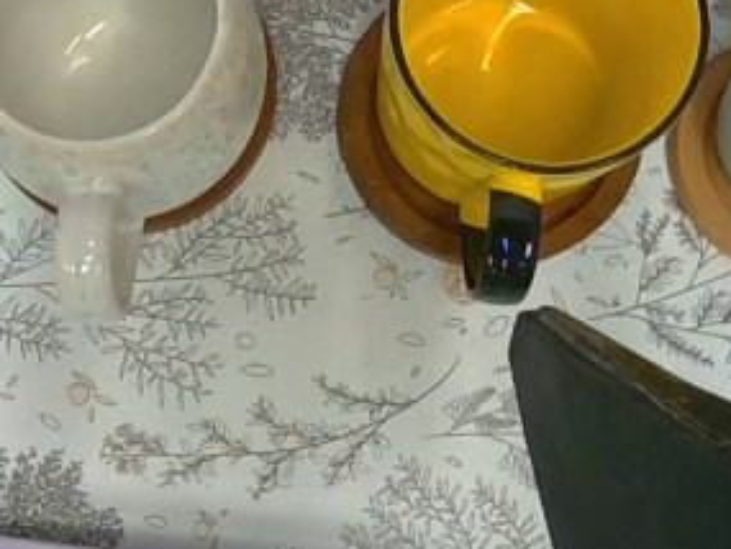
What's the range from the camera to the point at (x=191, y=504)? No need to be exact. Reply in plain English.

352 mm from the camera.

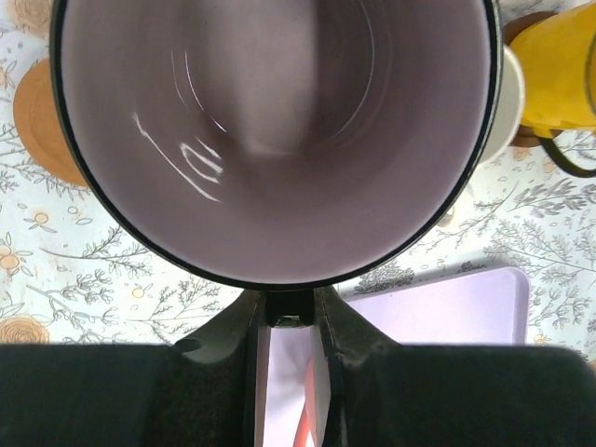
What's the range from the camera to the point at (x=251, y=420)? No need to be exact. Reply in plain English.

64 mm from the camera.

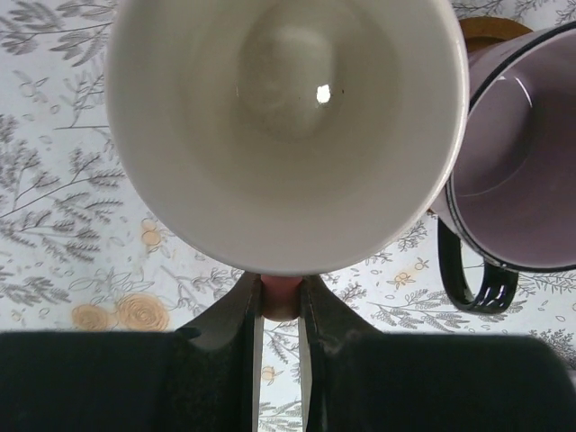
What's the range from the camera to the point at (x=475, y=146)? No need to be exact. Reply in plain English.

204 mm from the camera.

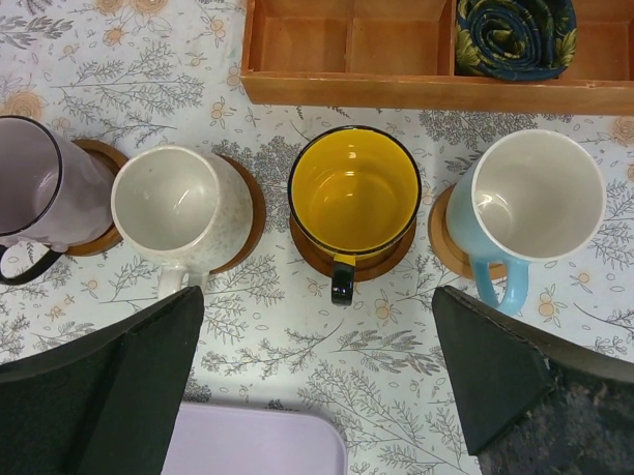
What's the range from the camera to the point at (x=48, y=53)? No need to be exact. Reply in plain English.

405 mm from the camera.

